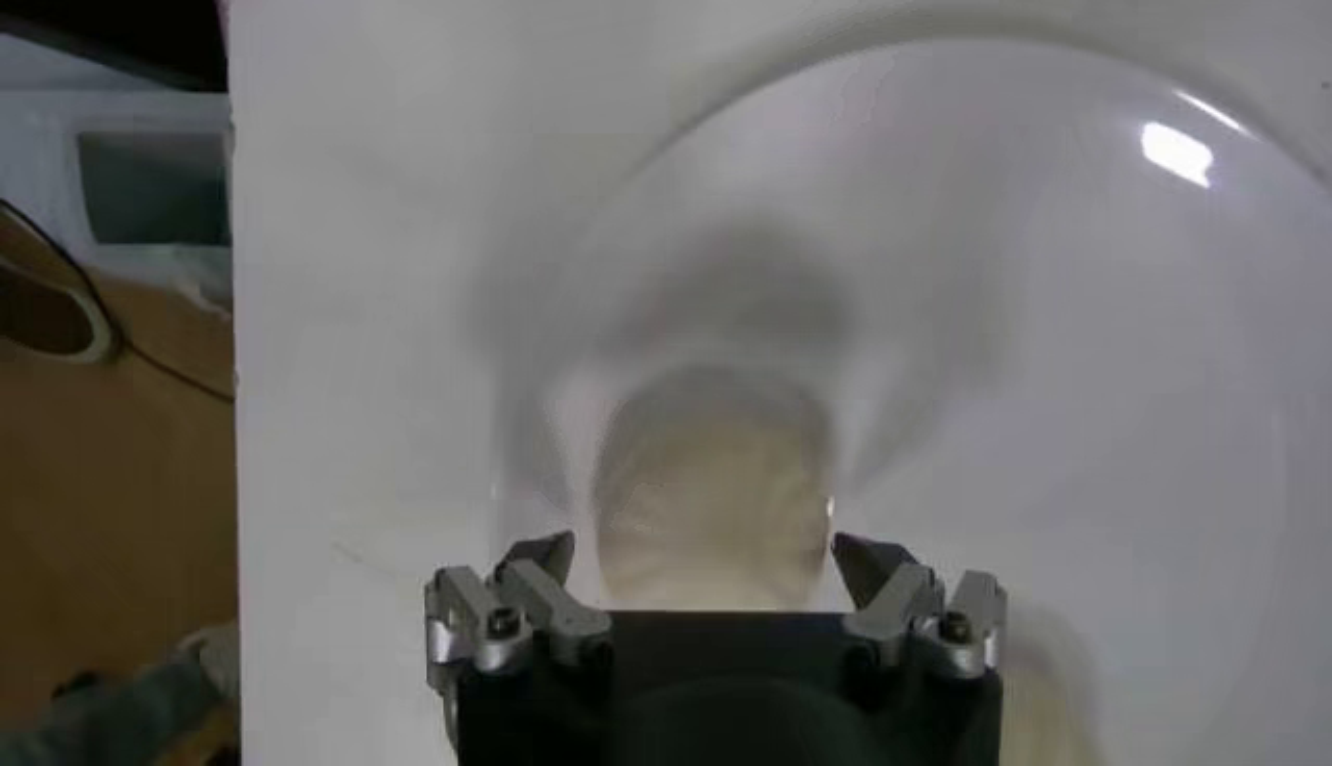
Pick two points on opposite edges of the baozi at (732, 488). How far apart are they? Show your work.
Physical span ~ 8.3 cm
Edges: (594, 486), (829, 490)
Apparent span = sqrt((829 - 594)**2 + (490 - 486)**2) = 235 px
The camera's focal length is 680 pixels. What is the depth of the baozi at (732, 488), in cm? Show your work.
Distance from the camera = focal length * physical span / apparent span = 680 * 8.3 / 235 = 24.0 cm
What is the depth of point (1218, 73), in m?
0.225
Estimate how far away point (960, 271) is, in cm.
23.2
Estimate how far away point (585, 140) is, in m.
0.235
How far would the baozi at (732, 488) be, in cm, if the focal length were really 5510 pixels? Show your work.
Distance from the camera = focal length * physical span / apparent span = 5510 * 8.3 / 235 = 194.6 cm
